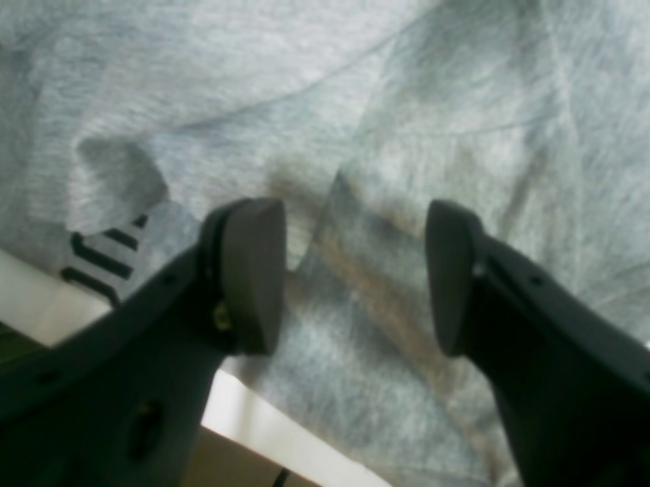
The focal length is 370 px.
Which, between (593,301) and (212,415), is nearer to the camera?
(593,301)

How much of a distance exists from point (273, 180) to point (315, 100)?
0.034m

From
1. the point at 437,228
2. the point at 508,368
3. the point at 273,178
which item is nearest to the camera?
the point at 508,368

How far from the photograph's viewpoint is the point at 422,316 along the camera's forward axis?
0.468ft

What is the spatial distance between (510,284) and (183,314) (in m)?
0.066

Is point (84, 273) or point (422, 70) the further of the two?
point (84, 273)

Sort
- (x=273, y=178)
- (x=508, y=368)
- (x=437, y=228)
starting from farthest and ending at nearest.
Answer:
(x=273, y=178), (x=437, y=228), (x=508, y=368)

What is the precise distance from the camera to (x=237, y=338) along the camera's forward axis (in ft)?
0.304

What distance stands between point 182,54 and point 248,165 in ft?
0.154

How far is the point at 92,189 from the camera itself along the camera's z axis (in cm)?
13.8

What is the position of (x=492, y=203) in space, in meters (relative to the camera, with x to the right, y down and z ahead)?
(0.062, -0.015, 0.133)

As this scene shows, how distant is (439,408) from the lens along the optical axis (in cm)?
14.8

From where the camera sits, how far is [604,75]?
0.397 ft

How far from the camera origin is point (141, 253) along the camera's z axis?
0.176 metres

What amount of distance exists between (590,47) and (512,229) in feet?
0.223

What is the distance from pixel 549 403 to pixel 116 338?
7.4cm

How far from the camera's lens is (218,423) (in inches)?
7.26

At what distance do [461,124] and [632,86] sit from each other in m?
0.058

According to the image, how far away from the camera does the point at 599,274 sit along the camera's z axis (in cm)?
12.6

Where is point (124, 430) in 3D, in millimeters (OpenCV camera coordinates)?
(-33, 31, 63)

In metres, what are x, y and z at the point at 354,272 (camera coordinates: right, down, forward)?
(0.012, 0.012, 0.150)

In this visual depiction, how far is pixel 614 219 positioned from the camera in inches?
4.89
